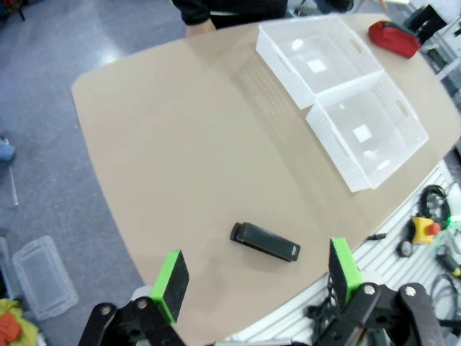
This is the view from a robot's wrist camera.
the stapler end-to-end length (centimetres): 12.0
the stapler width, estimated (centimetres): 3.5
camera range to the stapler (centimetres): 41.1
